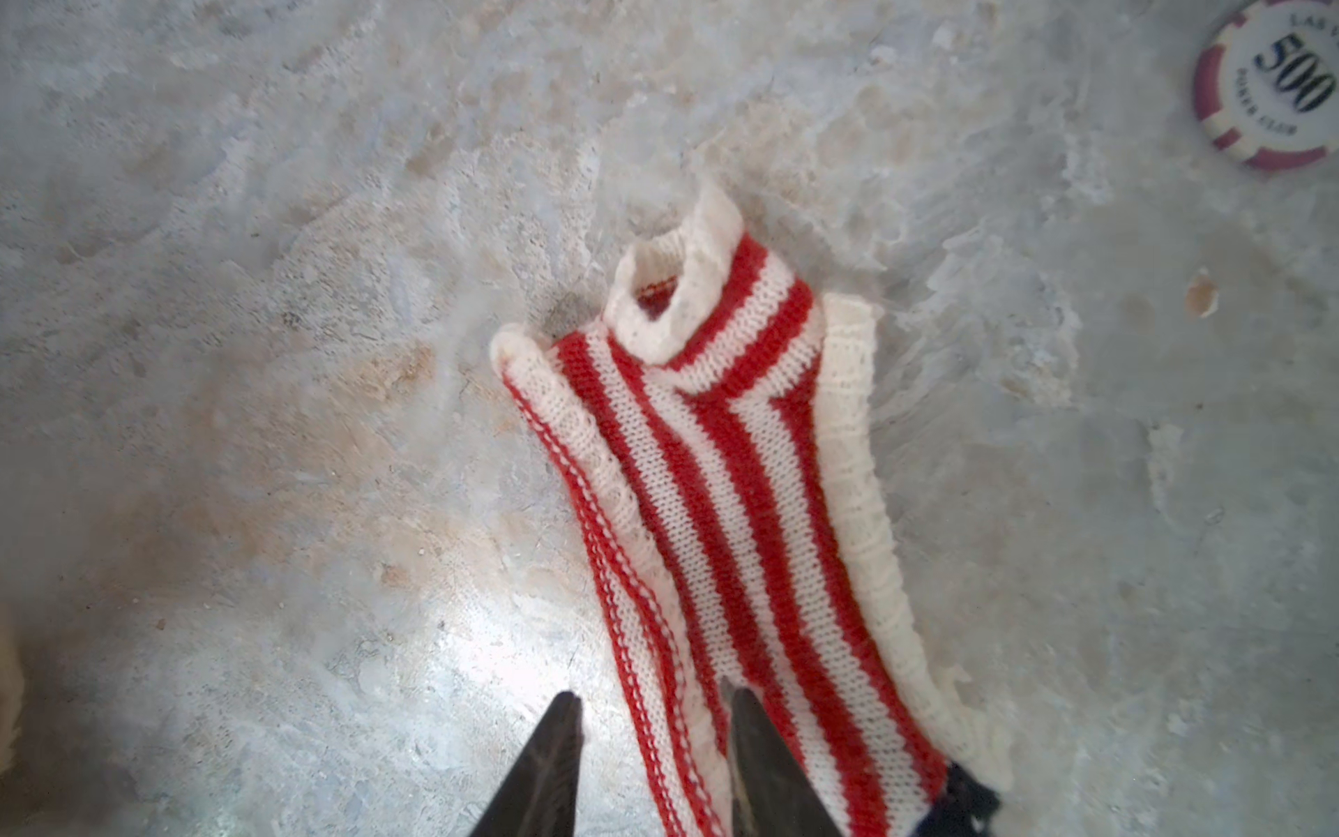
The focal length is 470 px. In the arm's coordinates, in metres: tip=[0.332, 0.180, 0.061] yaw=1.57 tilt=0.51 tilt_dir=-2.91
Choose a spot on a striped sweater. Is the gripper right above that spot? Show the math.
Striped sweater: at (694, 408)
Spot straight below the gripper: (656, 653)
Gap right in the picture ≈ 0.011 m
Gap up in the picture ≈ 0.061 m
Picture right, in the arm's axes = (cos(yaw), sin(yaw)) = (cos(1.57), sin(1.57)) = (0.001, 1.000)
Picture up, in the arm's axes = (-sin(yaw), cos(yaw)) = (-1.000, 0.001)
Move = gap right × picture right + gap up × picture up = 0.011 × (0.001, 1.000) + 0.061 × (-1.000, 0.001) = (-0.061, 0.011) m
Goal = tip + move = (0.332, 0.180) + (-0.061, 0.011) = (0.271, 0.191) m
Length of the move = √((-0.061)² + 0.011²) = 0.062 m
Lined up (within 0.02 m)? 0.062 ≥ 0.02, so no
